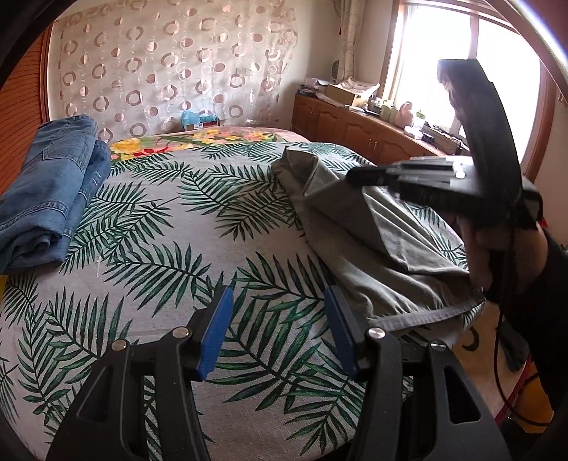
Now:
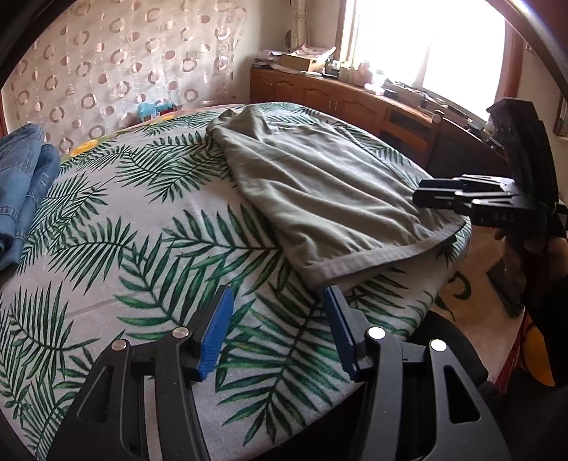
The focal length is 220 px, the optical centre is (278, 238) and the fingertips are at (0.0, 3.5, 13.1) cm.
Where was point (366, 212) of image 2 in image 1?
[410, 278]
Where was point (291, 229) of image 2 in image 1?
[355, 289]
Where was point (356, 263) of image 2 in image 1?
[399, 323]
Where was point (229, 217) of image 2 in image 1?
[299, 267]
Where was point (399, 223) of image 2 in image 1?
[433, 290]
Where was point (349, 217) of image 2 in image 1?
[397, 283]
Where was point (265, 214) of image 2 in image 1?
[331, 270]
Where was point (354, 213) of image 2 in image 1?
[401, 279]
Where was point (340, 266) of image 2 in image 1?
[388, 324]
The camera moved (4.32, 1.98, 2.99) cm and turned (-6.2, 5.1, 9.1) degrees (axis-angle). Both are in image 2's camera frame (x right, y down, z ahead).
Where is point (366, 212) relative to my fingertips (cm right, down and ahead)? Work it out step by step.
Same point in image 1: (410, 278)
Lens distortion: too large to triangulate
Estimated depth ≈ 17.6 cm
Right of the camera ≈ 7.5 cm
Down from the camera ≈ -2.2 cm
From the fingertips = (right, down, depth) - fingertips = (7.5, -2.2, 17.6) - (0.0, 3.5, 13.1) = (7.5, -5.7, 4.5) cm
Would the fingertips close on that exact spot? no
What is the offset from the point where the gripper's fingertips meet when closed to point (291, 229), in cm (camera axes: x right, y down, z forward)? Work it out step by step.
Same point in image 1: (355, 289)
Lens distortion: too large to triangulate
Estimated depth ≈ 15.5 cm
Right of the camera = (x - centre x) · depth / focal length = (291 - 278) · 15.5 / 220 = 0.9 cm
Down from the camera = (y - centre y) · depth / focal length = (229 - 238) · 15.5 / 220 = -0.6 cm
From the fingertips = (right, down, depth) - fingertips = (0.9, -0.6, 15.5) - (0.0, 3.5, 13.1) = (0.9, -4.1, 2.4) cm
Would the fingertips close on that exact spot? no
